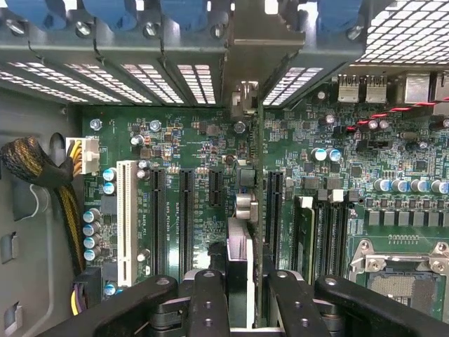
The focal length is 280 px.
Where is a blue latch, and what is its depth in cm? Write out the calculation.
Position in the image: (117, 13)
Edges: (92, 15), (136, 15)
Size in pixels = 136 − 92 = 44 px
Physical size ≈ 1.1 cm
Depth = focal length × physical size / size in pixels = 280 × 1.1 / 44 = 7.0 cm
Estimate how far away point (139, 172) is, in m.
0.184
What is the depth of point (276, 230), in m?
0.194
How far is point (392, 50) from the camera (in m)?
0.136
